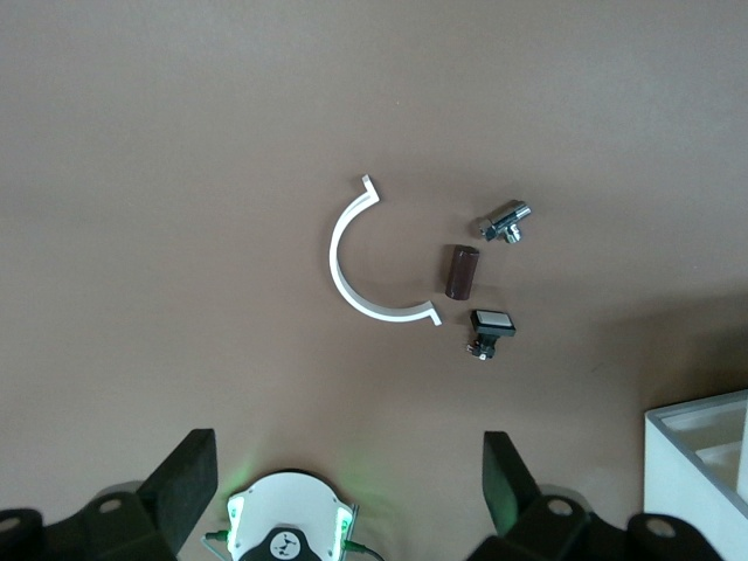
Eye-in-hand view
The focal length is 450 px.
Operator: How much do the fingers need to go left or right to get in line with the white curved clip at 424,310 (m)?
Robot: 0.067 right
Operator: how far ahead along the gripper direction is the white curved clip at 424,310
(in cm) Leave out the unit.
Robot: 39.3
